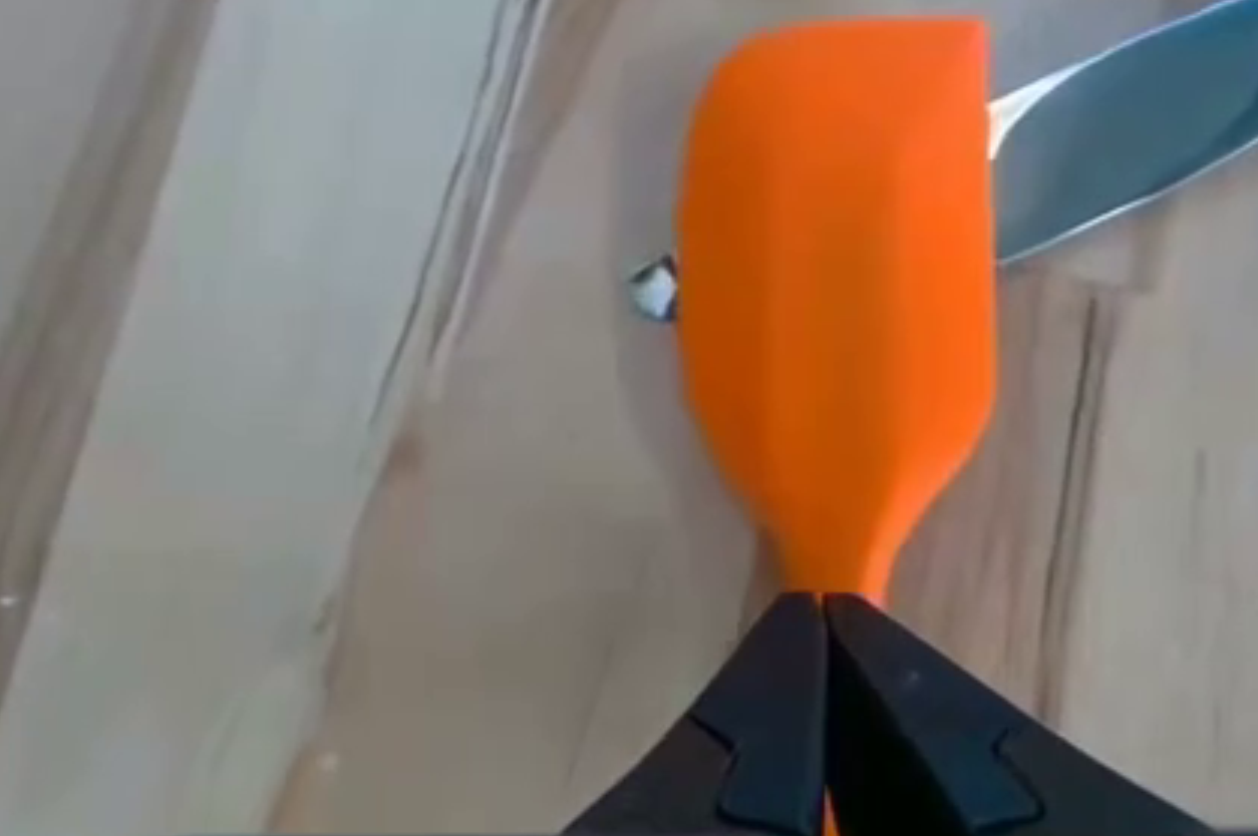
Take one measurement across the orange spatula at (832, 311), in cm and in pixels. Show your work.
Real size ≈ 3.7 cm
Edge pixels: (681, 311), (991, 311)
Apparent size = 991 - 681 = 310 px
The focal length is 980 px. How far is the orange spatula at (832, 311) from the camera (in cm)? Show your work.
Depth = focal length · real size / apparent size = 980 · 3.7 / 310 = 11.7 cm
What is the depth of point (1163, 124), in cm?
12.8
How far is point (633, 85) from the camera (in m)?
0.132
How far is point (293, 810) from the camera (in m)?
0.122
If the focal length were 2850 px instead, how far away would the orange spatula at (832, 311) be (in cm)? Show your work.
Depth = focal length · real size / apparent size = 2850 · 3.7 / 310 = 34.0 cm
